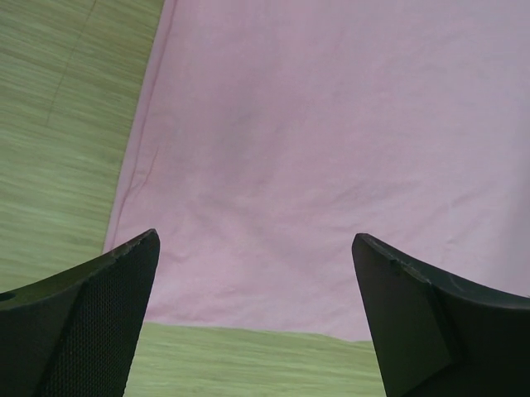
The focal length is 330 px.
the pink cloth at (x=302, y=124) distance along gripper axis - 14.5cm
sideways alignment to the pink cloth at (x=302, y=124) - right: 3.6cm
